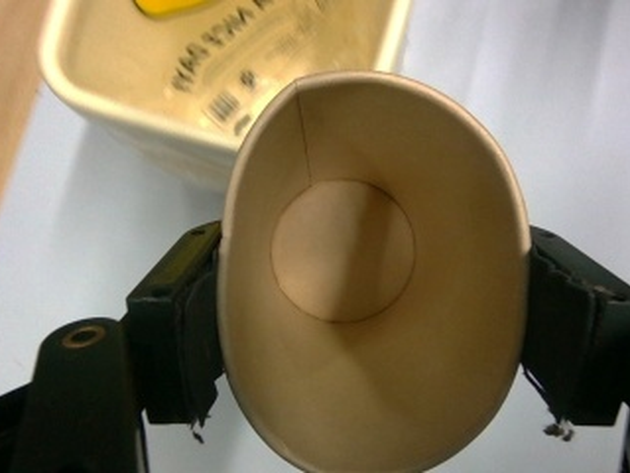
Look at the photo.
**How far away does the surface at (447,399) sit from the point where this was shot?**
8.7 cm.

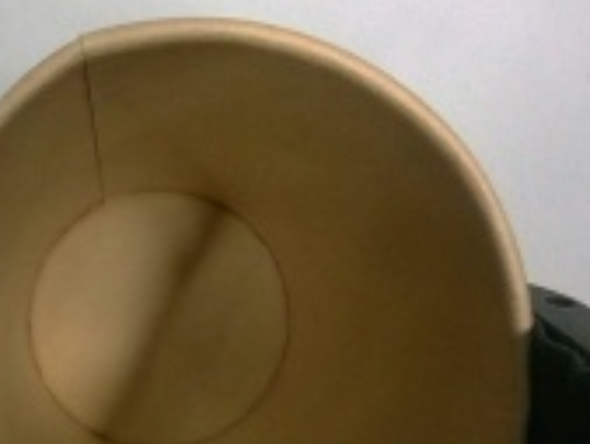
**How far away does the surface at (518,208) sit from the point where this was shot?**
17.8 cm.

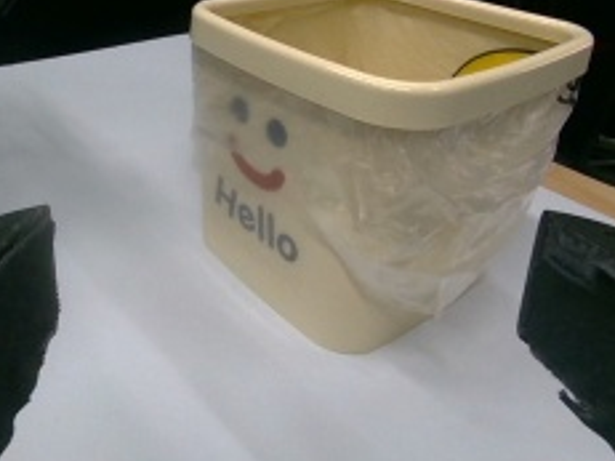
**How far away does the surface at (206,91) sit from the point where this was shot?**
30.4 cm.

